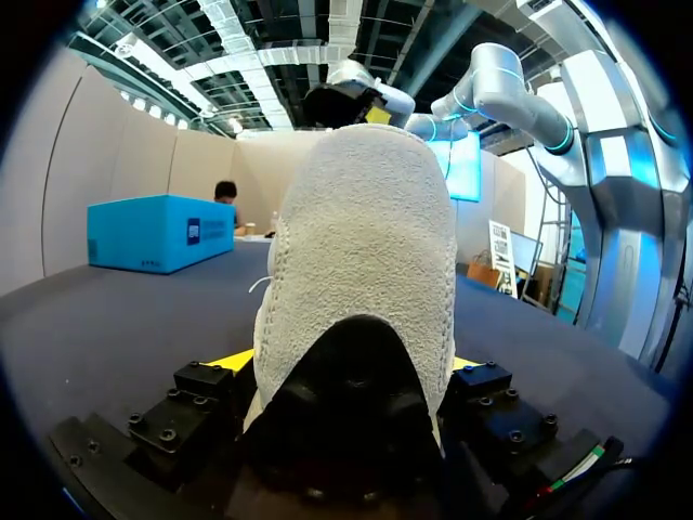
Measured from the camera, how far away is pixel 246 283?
13.15 inches

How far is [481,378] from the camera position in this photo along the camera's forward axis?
65 millimetres

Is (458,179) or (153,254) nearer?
(153,254)

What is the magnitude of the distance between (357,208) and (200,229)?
1.633 feet

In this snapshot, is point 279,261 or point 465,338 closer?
point 279,261

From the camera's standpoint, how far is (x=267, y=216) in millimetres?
2384

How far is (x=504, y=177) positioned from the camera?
2.115 m

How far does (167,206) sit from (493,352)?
49.5cm

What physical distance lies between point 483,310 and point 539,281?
230.6cm

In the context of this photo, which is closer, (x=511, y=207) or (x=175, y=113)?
(x=511, y=207)

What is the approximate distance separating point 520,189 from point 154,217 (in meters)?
3.393

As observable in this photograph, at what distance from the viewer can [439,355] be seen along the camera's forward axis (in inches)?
2.41

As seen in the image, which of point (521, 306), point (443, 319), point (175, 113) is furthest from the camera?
point (175, 113)

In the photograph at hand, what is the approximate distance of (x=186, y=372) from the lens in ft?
0.204

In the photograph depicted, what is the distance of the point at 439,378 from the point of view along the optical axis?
61 mm

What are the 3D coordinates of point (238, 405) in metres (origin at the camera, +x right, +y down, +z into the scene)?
(-0.041, 0.054, 0.069)

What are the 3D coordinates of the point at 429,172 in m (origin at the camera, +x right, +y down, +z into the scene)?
(0.029, -0.031, 0.069)

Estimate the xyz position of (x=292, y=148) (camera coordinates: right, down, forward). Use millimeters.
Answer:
(-568, -1282, 2250)

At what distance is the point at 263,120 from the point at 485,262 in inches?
218.24

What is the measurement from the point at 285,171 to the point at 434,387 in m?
2.565

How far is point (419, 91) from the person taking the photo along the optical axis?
3.649 metres

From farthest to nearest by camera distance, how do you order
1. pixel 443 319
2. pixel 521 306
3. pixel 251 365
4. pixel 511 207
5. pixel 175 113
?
pixel 175 113, pixel 511 207, pixel 521 306, pixel 251 365, pixel 443 319

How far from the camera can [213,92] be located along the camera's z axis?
3.382m
